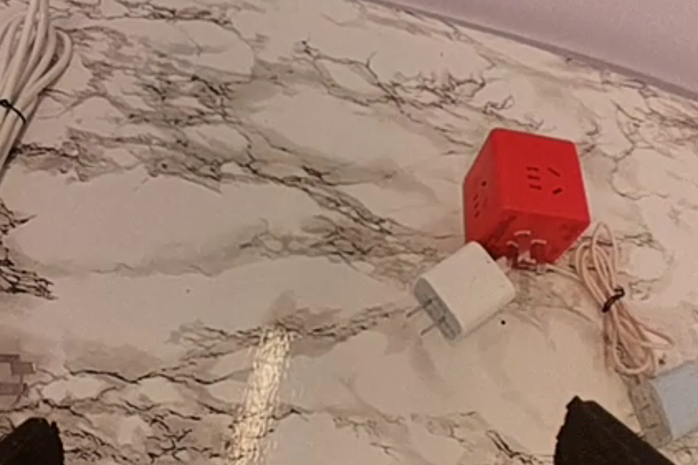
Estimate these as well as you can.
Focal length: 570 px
how far forward must the claw go to be level with the white cube socket near (462,290)
Roughly is fine. Tell me briefly. -> 177 millimetres.
How far laterally do the gripper fingers have to travel to be aligned with the red socket cube near (523,186)? Roughly is fine. Reply in plain English. -> Roughly 126 millimetres to the right for the red socket cube near (523,186).
Quick one: depth of the red socket cube near (523,186)? Roughly is fine. Answer in a sentence. -> It's about 303 millimetres away.
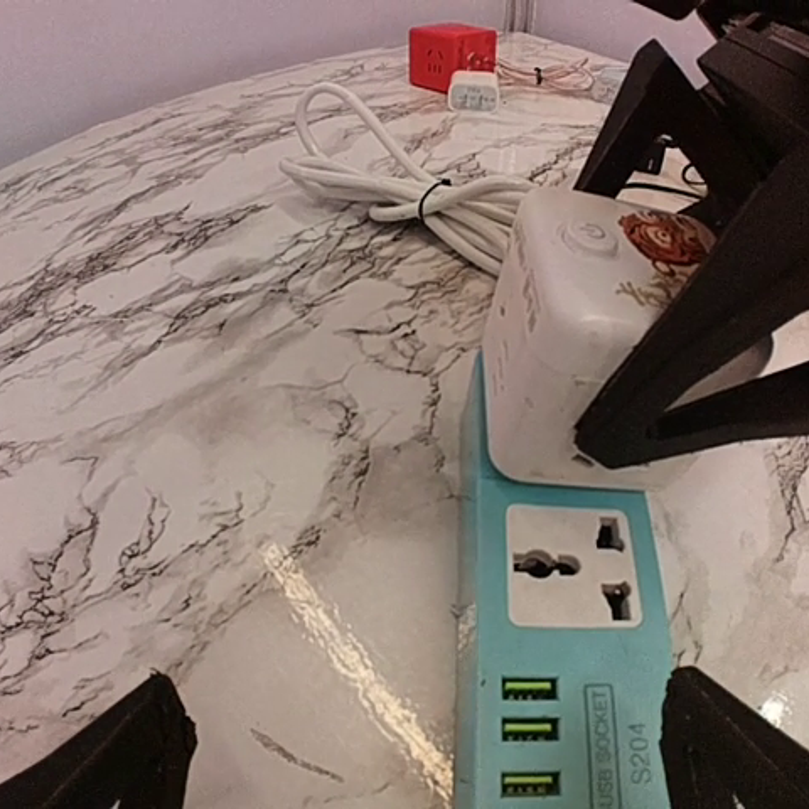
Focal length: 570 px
how far forward must the claw go to be level with the teal power strip near (560,703)
Roughly is fine. Tell me briefly. -> 13 millimetres.
How far laterally do the gripper fingers have to travel to be aligned with the teal power strip near (560,703)? Roughly is fine. Reply in plain English. -> Roughly 30 millimetres to the right for the teal power strip near (560,703).
